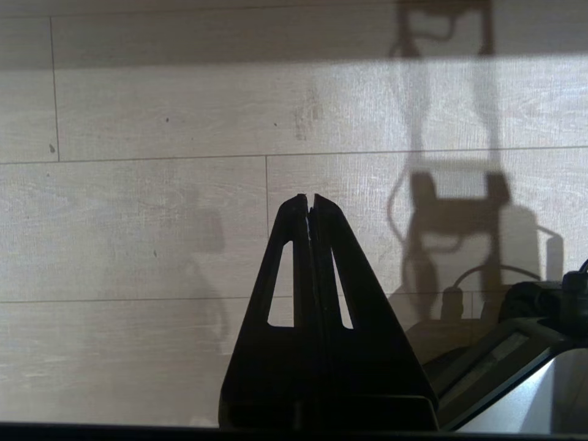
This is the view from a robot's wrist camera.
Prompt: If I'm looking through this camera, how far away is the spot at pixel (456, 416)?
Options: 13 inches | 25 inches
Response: 13 inches

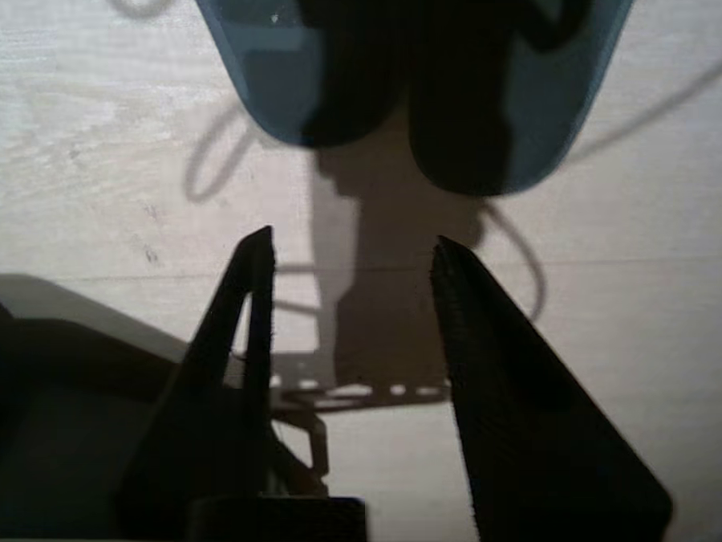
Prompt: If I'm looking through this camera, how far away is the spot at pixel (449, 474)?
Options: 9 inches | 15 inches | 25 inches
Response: 25 inches

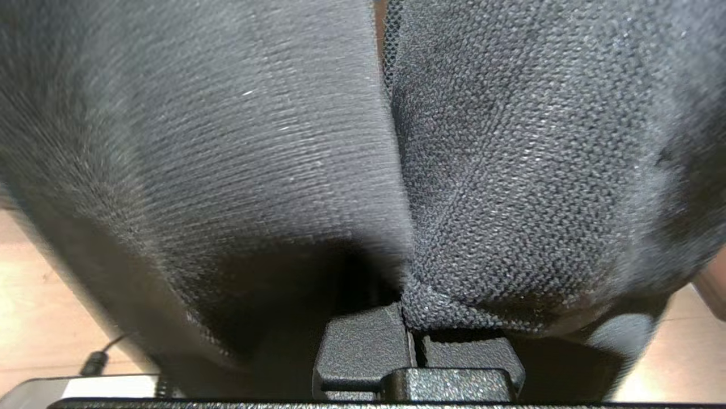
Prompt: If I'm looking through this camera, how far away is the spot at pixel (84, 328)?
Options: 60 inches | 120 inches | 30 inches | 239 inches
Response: 30 inches

